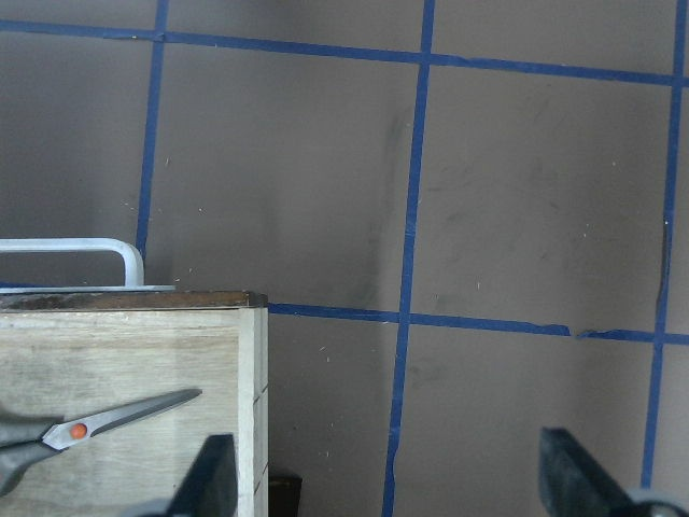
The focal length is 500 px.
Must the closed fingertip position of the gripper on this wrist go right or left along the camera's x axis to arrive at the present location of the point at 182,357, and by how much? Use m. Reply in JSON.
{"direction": "left", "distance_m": 0.123}

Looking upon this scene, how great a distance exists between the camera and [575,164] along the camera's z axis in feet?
1.505

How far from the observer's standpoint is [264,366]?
0.339 metres

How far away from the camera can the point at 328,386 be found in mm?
458

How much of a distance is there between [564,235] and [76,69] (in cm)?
46.9

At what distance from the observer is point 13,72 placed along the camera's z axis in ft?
1.475

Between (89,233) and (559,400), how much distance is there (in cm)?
45.6

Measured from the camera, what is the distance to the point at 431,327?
0.459m

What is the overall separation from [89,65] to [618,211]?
0.501 meters

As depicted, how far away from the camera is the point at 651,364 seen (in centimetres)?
46.2

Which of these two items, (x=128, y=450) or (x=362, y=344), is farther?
(x=362, y=344)

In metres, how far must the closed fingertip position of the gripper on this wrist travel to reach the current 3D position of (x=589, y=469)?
0.062

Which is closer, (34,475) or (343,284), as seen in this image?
(34,475)

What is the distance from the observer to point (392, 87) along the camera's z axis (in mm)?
455

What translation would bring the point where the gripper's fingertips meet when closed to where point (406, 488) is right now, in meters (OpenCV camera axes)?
(0.044, 0.152, 0.299)

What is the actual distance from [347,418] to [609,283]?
0.272m

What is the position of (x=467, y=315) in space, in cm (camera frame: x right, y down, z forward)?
(11.2, 5.0, 45.9)

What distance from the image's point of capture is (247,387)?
0.293 metres

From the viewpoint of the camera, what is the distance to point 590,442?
46.2 centimetres

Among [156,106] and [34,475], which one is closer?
[34,475]

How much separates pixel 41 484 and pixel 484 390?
0.356 meters

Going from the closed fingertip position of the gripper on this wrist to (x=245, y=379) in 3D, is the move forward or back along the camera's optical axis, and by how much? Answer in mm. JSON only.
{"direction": "forward", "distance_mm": 133}

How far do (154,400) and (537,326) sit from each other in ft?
1.087

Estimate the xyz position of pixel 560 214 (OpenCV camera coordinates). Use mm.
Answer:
(197, -42, 459)

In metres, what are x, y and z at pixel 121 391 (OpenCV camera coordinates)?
(-0.152, 0.089, 0.338)
